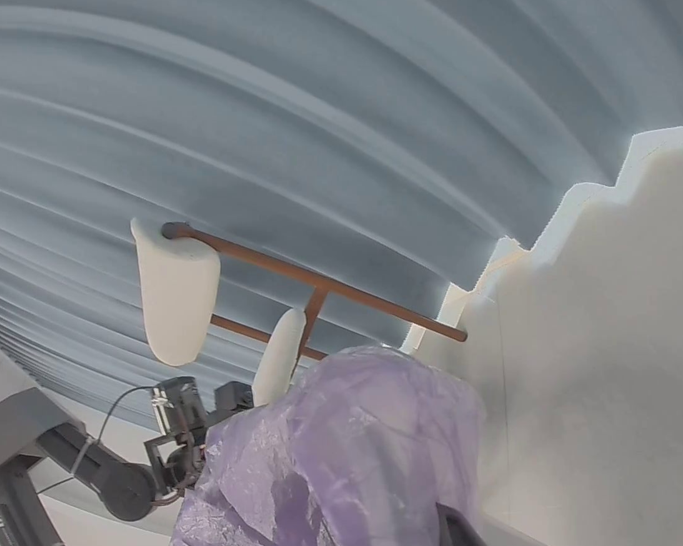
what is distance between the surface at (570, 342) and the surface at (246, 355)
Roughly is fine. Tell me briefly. ~122 centimetres
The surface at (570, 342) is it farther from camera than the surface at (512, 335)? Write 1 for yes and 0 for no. 0
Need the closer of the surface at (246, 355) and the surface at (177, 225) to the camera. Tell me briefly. the surface at (177, 225)
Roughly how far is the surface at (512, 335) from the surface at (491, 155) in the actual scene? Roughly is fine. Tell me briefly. 38 centimetres
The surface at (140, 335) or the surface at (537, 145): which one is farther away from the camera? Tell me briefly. My answer is the surface at (140, 335).
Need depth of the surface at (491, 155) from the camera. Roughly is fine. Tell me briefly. 59 centimetres.
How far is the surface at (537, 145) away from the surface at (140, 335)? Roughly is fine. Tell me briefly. Roughly 159 centimetres.
